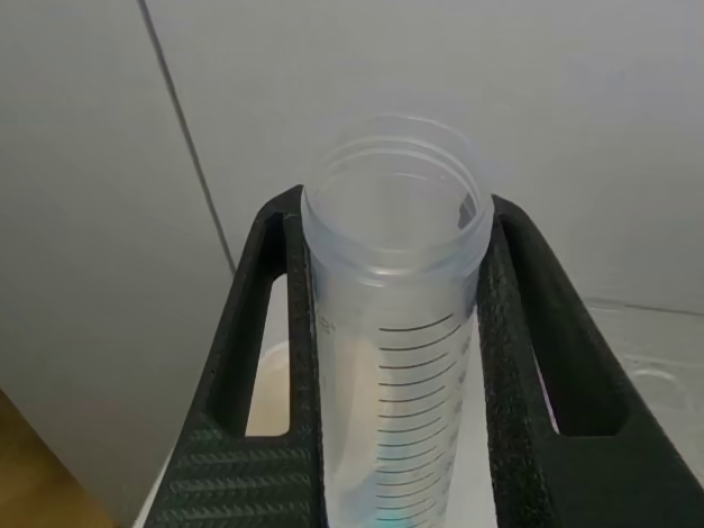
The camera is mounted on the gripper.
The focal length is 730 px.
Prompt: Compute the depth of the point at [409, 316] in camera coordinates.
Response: approx. 11.9 cm

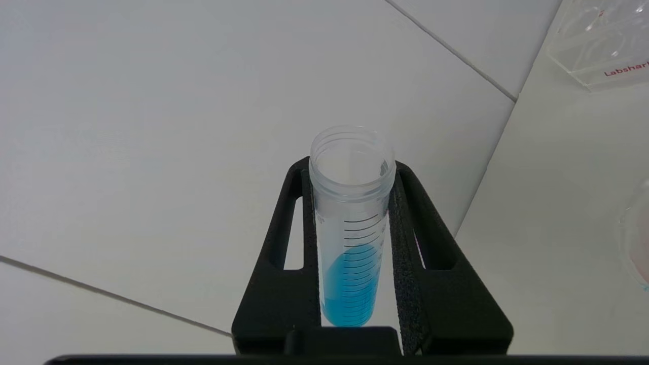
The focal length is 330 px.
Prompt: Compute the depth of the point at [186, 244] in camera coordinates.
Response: approx. 31.5 cm

